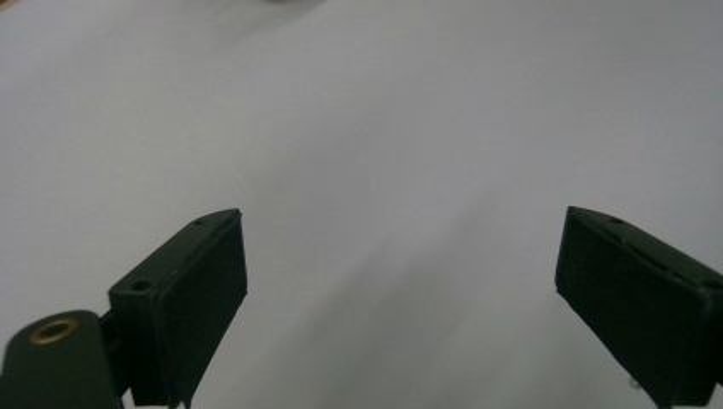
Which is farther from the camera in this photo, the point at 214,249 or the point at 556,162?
the point at 556,162

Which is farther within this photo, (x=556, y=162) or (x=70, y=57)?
(x=70, y=57)

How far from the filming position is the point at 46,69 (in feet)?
0.769

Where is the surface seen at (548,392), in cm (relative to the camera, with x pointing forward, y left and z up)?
(11.4, -5.9, -5.9)

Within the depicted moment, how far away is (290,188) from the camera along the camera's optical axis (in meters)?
0.164

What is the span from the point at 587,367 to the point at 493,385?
1.18 inches

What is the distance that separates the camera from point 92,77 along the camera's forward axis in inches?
8.78

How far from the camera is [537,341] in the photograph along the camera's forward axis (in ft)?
0.398

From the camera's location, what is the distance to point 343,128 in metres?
0.176

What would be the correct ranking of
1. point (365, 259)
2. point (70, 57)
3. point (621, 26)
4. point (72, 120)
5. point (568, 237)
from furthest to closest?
point (70, 57) > point (72, 120) > point (621, 26) > point (365, 259) > point (568, 237)

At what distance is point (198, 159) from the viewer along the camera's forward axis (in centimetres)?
18.0

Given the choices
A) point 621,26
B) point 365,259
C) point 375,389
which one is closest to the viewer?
point 375,389

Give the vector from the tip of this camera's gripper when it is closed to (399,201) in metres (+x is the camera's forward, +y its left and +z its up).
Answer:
(0.041, -0.006, 0.007)

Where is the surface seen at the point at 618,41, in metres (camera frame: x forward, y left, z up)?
(0.178, -0.125, 0.079)

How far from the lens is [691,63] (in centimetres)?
16.6

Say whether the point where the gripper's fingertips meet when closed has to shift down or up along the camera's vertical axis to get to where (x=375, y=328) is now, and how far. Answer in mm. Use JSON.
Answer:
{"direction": "down", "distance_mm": 37}

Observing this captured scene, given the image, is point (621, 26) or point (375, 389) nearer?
point (375, 389)

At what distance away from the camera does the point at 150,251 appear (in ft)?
0.521

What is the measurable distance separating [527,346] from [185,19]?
0.870 feet

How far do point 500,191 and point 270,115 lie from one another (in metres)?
0.116

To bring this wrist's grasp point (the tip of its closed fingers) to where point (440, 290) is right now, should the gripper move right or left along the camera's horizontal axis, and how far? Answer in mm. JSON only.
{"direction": "right", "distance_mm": 18}

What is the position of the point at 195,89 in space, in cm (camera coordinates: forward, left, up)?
(20.5, 9.2, 6.4)

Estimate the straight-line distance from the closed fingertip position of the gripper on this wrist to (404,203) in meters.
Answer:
0.041

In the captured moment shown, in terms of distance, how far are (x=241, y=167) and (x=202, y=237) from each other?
99 mm

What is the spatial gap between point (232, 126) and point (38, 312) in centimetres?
11.4

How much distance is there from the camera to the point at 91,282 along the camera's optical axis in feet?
0.511

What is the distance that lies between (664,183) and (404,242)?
10.2cm
